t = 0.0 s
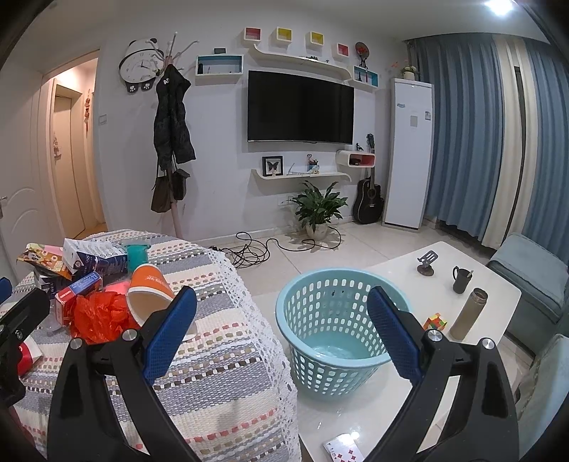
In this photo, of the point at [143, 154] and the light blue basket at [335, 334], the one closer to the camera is the light blue basket at [335, 334].
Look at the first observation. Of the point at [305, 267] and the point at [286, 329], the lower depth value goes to the point at [286, 329].
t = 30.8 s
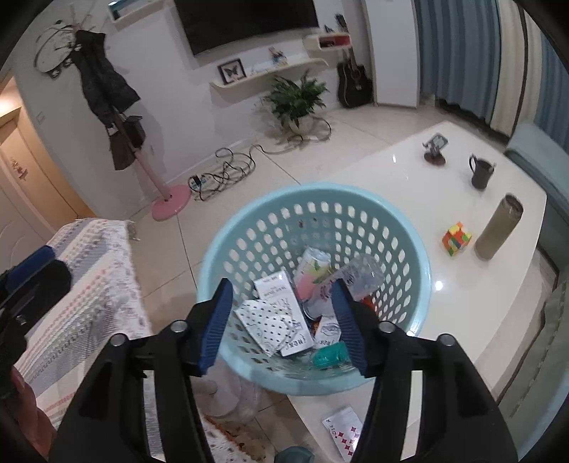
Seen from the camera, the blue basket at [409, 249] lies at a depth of 0.7 feet.
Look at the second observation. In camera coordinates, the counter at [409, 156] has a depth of 2.2 feet.
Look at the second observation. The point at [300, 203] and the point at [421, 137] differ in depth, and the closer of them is the point at [300, 203].
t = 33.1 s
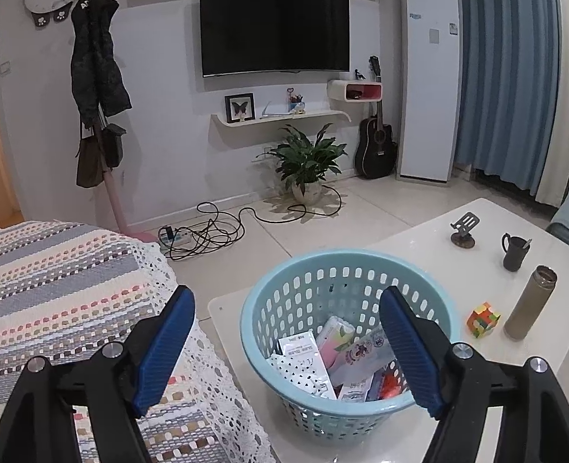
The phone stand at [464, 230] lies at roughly 2.7 feet from the camera.
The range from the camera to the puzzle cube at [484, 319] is 1.7 feet.
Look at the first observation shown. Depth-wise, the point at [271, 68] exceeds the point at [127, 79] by 1.5 feet.
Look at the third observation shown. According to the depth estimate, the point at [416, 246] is 2.8 feet from the camera.
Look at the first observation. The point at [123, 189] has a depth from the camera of 4.7 feet.
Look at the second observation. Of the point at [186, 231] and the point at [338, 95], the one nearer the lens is the point at [186, 231].
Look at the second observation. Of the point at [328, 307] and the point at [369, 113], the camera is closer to the point at [328, 307].
